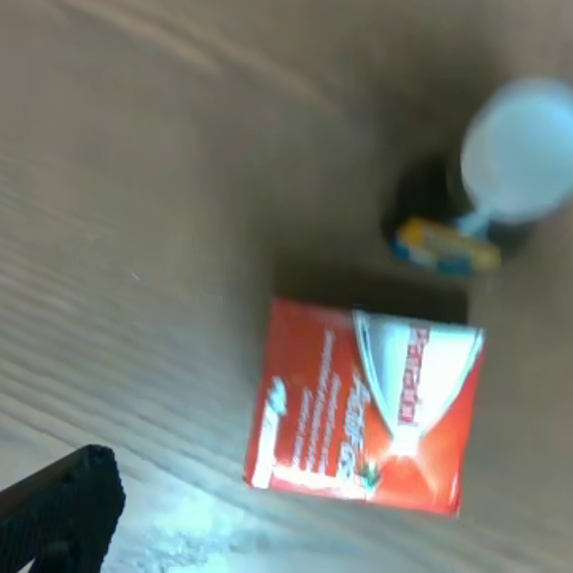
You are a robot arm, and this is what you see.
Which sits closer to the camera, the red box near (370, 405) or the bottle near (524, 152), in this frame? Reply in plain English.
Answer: The bottle sits closer.
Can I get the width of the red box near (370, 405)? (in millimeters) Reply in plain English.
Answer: About 82 mm across.
